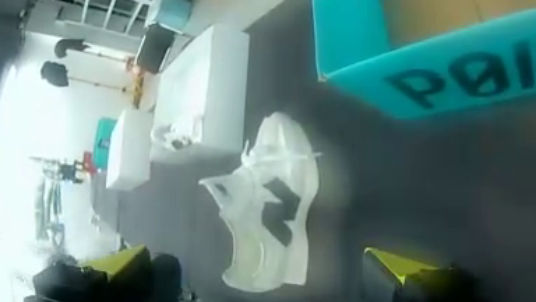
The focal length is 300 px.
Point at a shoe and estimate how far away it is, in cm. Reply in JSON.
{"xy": [267, 200], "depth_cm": 41.8}
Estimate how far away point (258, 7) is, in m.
2.174
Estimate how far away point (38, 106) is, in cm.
356.9
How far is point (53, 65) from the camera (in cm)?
366.0
